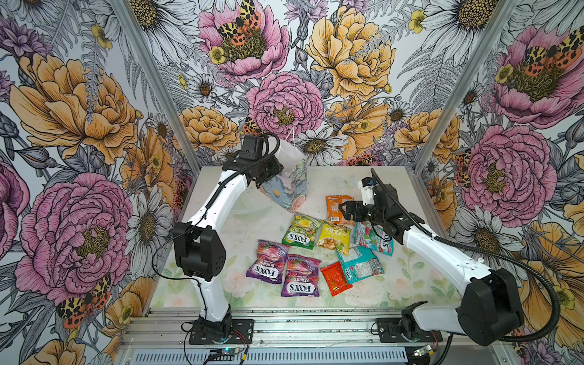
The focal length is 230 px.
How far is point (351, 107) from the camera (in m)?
1.01
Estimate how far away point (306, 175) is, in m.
0.98
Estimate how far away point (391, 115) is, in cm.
104.8
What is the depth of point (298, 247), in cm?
94.2
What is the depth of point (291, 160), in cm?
100.5
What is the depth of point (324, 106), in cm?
101.2
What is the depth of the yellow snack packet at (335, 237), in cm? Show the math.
Edge pixels: (321, 232), (349, 242)
Physical span ~ 12.3 cm
Apparent span = sqrt((349 - 321)**2 + (242 - 232)**2) = 30 px
Depth = focal length * physical span / apparent span = 230 * 12.3 / 30 = 94.3 cm
